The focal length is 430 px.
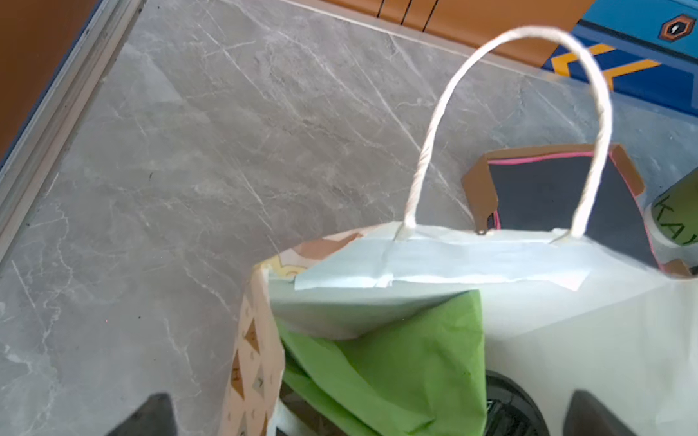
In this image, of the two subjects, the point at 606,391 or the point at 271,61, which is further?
the point at 271,61

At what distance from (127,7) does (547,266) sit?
54.5cm

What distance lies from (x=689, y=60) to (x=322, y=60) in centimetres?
56.4

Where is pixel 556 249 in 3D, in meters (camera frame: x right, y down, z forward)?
(0.092, 0.012, 0.189)

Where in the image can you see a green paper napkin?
[391,379]

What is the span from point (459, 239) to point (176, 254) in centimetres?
30.6

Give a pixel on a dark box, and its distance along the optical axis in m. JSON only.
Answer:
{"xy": [552, 192], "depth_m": 0.476}

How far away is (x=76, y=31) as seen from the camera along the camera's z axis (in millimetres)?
511

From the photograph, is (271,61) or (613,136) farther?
(613,136)

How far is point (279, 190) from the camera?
0.457m

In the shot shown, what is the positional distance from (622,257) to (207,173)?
37.3 cm

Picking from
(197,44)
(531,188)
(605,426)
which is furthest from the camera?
(197,44)

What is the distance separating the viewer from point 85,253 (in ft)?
1.291

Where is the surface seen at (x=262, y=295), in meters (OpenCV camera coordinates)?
(-0.029, 0.024, 0.153)

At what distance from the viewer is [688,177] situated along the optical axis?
50.0 centimetres

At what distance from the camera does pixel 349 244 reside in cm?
16.5

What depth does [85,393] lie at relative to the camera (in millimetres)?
355

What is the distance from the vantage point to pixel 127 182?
1.392ft

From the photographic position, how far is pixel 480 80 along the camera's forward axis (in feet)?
1.944
